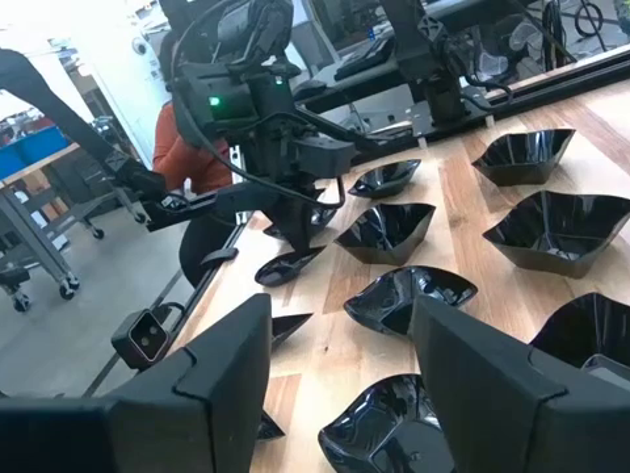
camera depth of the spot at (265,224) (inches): 28.0
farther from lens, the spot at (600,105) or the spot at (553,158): spot at (600,105)
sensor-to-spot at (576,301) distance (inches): 10.7
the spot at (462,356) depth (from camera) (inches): 3.2
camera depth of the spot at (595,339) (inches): 10.6
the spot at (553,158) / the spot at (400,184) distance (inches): 7.3
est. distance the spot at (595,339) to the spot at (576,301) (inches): 1.0
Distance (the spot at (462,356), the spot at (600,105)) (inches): 25.7
